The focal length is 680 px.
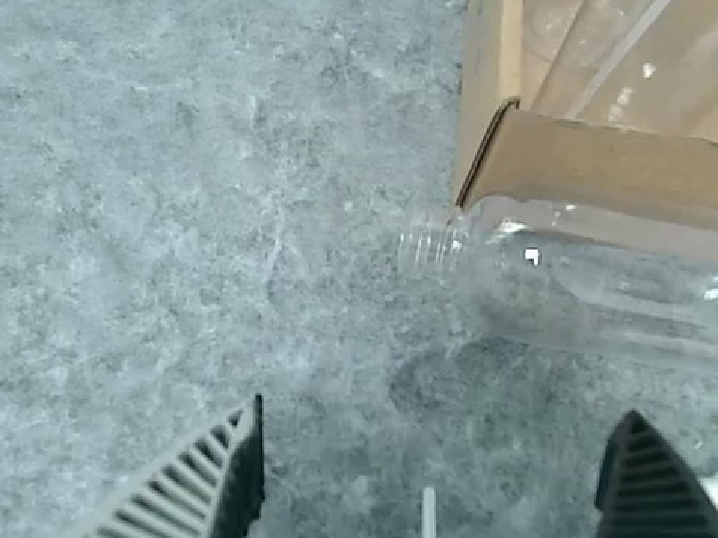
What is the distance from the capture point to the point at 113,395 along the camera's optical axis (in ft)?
0.525

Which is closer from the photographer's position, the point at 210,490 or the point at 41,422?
the point at 210,490

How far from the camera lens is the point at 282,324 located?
0.553 ft

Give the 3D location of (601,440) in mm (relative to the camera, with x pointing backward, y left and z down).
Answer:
(-161, -57, 41)

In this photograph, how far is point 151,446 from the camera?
15.5 cm

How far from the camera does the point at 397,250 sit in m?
0.177

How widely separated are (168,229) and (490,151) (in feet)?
0.276

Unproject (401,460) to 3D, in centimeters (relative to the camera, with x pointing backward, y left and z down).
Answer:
(-15.7, -1.0, 4.5)

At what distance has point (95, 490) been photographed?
15.1 cm

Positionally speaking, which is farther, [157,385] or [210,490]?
[157,385]

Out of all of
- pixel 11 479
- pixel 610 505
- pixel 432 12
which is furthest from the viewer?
pixel 432 12

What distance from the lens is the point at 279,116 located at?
19.2cm

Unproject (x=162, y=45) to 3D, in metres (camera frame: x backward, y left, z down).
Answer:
(-0.201, 0.057, -0.064)

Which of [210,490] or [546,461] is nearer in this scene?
[210,490]

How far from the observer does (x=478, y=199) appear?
18.3 cm

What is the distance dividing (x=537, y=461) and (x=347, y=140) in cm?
9.8

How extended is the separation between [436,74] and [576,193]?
0.054m

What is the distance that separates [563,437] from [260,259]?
8.6 centimetres

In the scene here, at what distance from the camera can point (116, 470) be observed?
15.3 centimetres

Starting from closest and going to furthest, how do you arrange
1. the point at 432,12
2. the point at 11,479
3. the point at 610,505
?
the point at 610,505 < the point at 11,479 < the point at 432,12

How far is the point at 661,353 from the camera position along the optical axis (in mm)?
170

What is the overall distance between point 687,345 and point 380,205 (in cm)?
8.5

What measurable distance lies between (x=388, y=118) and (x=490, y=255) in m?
0.050
